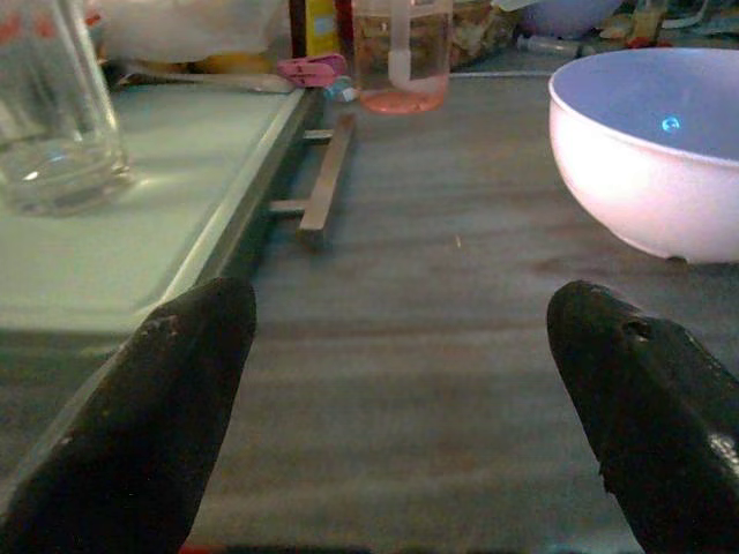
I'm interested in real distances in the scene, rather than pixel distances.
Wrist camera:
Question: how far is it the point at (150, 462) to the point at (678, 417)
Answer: ~6.8 cm

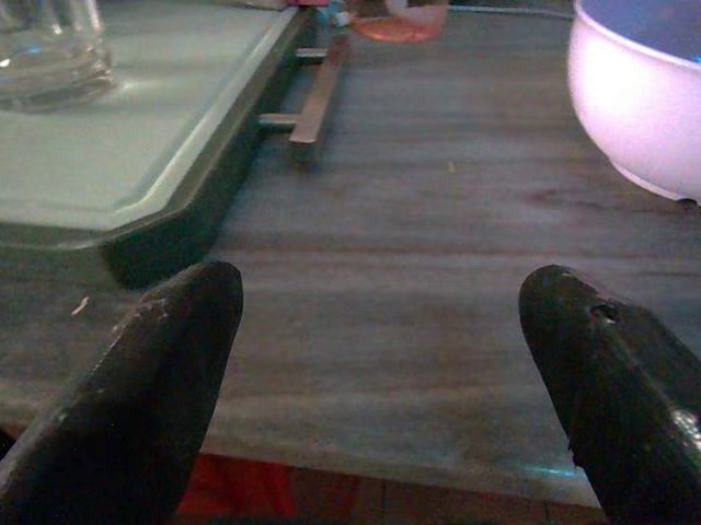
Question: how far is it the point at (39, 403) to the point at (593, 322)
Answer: ~13.5 cm

